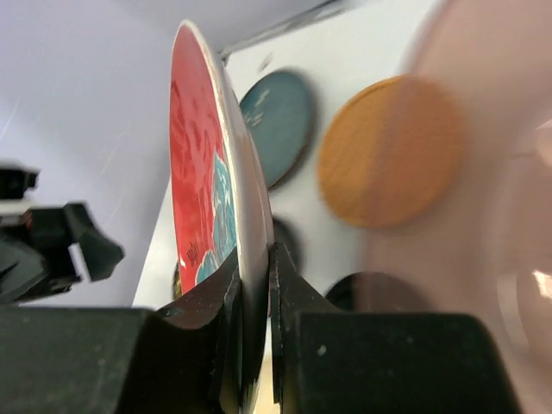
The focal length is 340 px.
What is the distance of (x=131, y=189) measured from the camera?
811 millimetres

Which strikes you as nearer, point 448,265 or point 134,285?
point 448,265

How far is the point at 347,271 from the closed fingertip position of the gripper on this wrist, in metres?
0.267

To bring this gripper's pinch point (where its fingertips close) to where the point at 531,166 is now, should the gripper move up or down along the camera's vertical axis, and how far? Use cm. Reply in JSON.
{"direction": "up", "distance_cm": 5.6}

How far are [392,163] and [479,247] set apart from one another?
12.5 centimetres

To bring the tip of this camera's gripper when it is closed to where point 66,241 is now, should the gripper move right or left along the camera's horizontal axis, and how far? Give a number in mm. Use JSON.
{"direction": "left", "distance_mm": 232}

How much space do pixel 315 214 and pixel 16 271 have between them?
328 millimetres

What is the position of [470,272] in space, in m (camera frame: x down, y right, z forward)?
(0.055, 0.175, 0.301)

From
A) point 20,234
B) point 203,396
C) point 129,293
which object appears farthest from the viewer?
point 129,293

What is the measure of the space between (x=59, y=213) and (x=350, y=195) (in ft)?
1.120

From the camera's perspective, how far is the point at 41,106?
674 millimetres

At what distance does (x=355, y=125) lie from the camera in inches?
16.59

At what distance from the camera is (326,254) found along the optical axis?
42.5 centimetres

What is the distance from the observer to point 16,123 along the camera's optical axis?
65.3cm

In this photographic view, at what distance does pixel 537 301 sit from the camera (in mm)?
262

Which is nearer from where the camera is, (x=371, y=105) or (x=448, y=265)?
(x=448, y=265)

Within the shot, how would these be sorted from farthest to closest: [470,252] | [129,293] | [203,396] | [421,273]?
[129,293], [421,273], [470,252], [203,396]

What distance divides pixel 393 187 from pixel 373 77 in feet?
0.544

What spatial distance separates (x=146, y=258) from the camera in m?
0.819

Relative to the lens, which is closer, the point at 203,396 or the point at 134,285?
the point at 203,396

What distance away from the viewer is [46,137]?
0.687 metres

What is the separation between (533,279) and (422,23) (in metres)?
0.313

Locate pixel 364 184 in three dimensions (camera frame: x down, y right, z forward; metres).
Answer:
(-0.033, 0.103, 0.396)

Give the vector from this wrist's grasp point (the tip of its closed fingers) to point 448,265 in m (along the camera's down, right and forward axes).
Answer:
(0.033, 0.169, 0.166)

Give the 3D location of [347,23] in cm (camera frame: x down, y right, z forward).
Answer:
(-28.1, 10.6, 49.9)

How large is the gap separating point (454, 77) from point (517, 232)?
6.98 inches

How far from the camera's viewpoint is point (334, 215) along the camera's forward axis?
43.1 cm
